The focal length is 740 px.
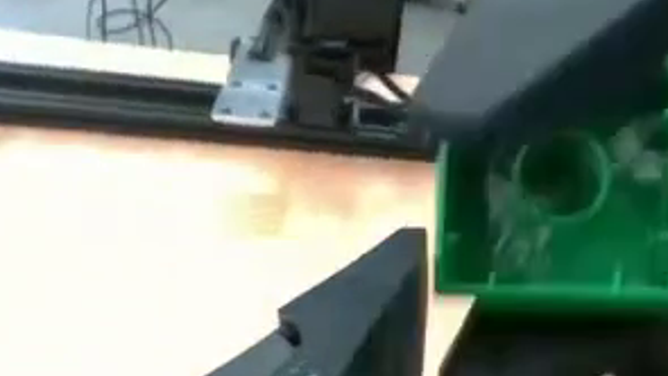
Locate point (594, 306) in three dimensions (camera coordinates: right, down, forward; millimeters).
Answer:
(34, 16, 92)

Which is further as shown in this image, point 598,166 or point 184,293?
point 184,293

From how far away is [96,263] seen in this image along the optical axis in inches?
19.13

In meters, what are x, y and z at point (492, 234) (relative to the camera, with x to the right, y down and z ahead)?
(0.021, 0.006, 0.094)

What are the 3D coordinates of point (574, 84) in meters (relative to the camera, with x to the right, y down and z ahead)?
(0.029, -0.013, 0.086)

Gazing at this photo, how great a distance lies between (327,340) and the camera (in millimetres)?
72

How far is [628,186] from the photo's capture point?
90mm

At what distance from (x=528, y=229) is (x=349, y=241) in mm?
431

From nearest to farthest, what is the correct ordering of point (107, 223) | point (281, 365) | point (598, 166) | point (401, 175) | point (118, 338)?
point (281, 365), point (598, 166), point (118, 338), point (107, 223), point (401, 175)

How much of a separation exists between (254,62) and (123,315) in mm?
323

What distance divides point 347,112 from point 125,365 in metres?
0.291

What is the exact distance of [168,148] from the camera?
0.615 metres

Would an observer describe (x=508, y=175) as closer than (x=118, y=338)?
Yes

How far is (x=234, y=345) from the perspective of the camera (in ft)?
1.425

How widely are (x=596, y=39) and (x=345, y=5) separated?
48.5cm

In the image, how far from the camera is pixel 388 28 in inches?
22.71

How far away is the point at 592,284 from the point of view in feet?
0.302

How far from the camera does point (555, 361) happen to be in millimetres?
97

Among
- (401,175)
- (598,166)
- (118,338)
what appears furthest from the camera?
(401,175)

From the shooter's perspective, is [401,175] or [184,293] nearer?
[184,293]

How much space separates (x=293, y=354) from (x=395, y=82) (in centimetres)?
62.5

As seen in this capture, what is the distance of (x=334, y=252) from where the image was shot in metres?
0.512

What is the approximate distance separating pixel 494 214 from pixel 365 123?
1.824 feet
